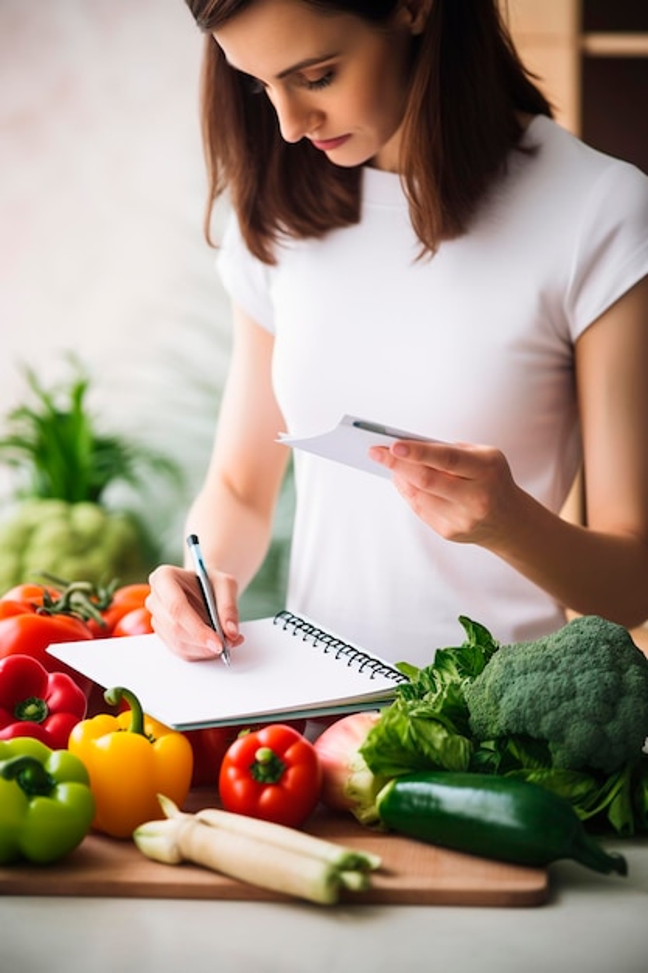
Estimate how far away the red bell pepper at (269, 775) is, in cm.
122.4
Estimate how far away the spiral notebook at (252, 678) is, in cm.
141.7
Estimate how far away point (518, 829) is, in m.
1.123
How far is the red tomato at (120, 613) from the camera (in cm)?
176.7
